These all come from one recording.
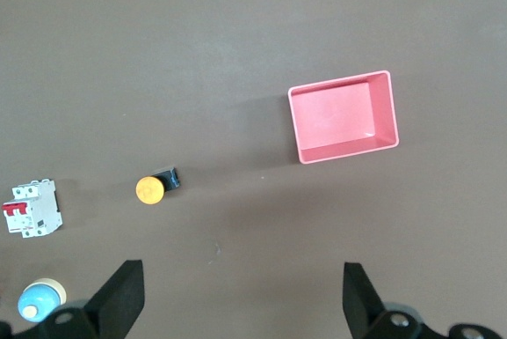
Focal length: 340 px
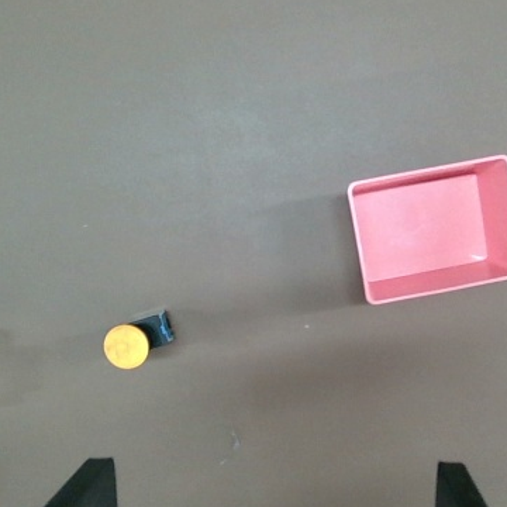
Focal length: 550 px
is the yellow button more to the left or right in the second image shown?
Left
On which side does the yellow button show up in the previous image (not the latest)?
Left
